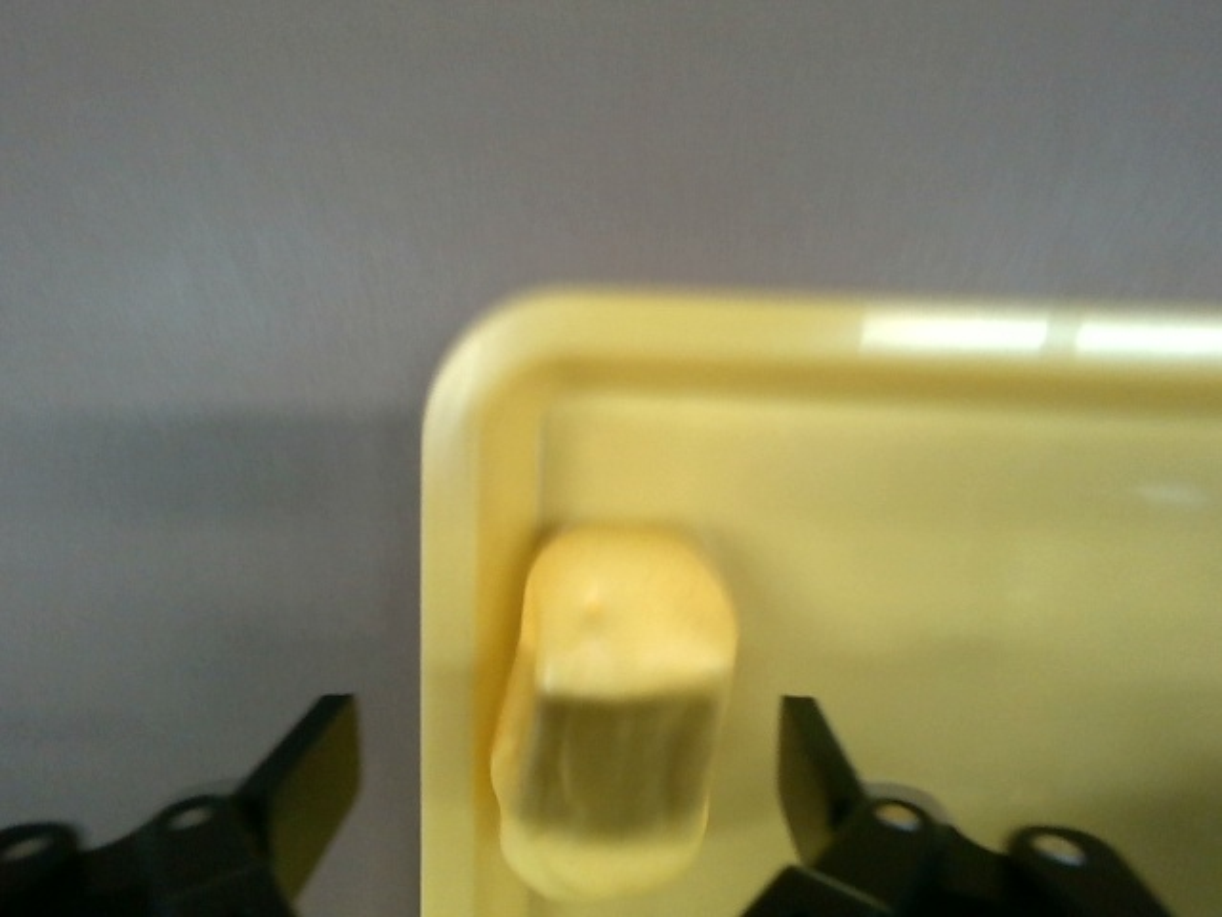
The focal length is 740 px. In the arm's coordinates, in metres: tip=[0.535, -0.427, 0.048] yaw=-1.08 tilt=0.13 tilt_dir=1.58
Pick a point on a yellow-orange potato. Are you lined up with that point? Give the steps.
Yellow-orange potato: at (611, 709)
Spot straight below the gripper: (587, 707)
Gap right in the image ≈ 0.006 m
Gap up in the image ≈ -0.001 m
Image right, in the arm's axes = (cos(yaw), sin(yaw)) = (cos(-1.08), sin(-1.08)) = (0.471, -0.882)
Image up, in the arm's axes = (-sin(yaw), cos(yaw)) = (0.882, 0.471)
Move = gap right · image right + gap up · image up = 0.006 · (0.471, -0.882) + (-0.001) · (0.882, 0.471) = (0.002, -0.006) m
Target = tip + move = (0.535, -0.427) + (0.002, -0.006) = (0.537, -0.433) m
Length of the move = √(0.002² + (-0.006)²) = 0.006 m
Lined up (within 0.02 m)? 0.006 < 0.02, so yes
